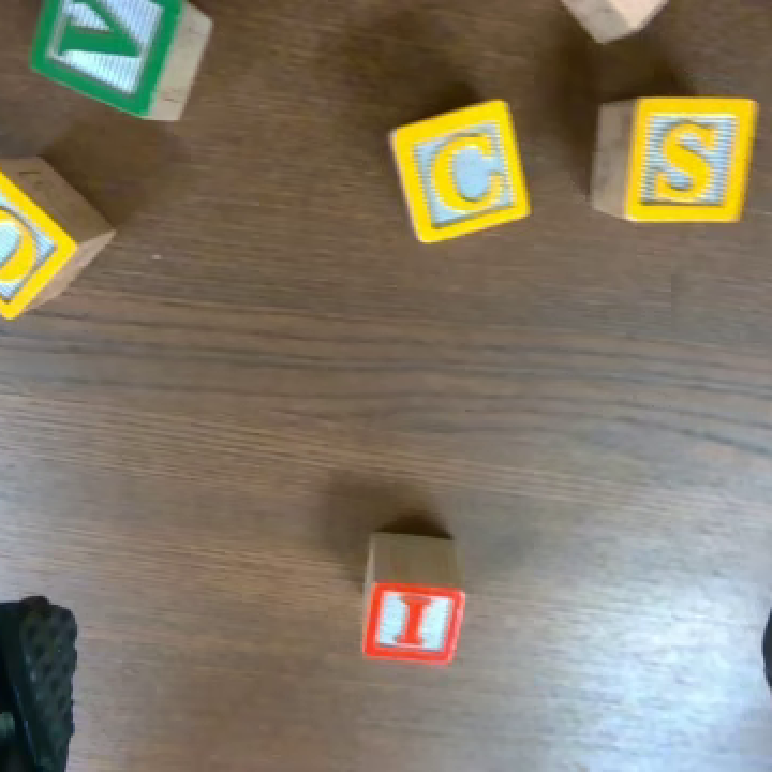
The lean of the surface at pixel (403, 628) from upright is 89°.
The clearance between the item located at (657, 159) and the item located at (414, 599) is 11.9 cm.
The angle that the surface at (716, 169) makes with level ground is 4°.
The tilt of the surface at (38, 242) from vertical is 85°.
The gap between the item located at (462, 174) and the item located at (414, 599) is 10.4 cm.
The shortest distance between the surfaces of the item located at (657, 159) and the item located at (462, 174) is 2.4 cm.
